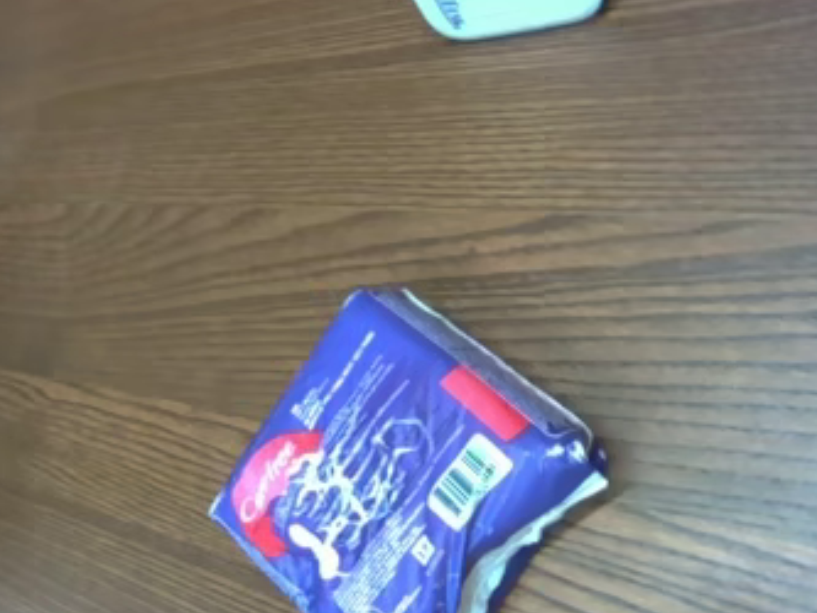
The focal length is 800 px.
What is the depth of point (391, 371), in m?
0.319
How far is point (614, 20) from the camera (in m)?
0.363
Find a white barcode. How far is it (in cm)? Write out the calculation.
Pixel: (482, 467)
Edge pixels: (438, 516), (496, 447)
Apparent size = √((496 - 438)² + (516 - 447)²) = 90 px
Actual size ≈ 3.3 cm
Depth = focal length × actual size / apparent size = 800 × 3.3 / 90 = 29.3 cm
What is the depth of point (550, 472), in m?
0.281
